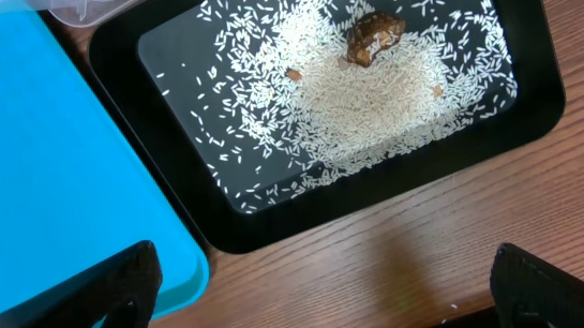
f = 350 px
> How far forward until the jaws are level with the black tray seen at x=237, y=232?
15.5 cm
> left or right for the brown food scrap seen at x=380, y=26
Right
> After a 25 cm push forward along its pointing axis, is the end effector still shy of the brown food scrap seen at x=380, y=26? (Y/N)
N
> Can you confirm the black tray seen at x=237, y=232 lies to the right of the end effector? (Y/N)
N
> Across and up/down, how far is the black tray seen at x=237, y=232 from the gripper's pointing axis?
7.2 cm to the left; 12.2 cm down
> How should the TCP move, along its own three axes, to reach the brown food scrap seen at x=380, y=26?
3.6 cm to the right; 4.1 cm up; 16.3 cm forward
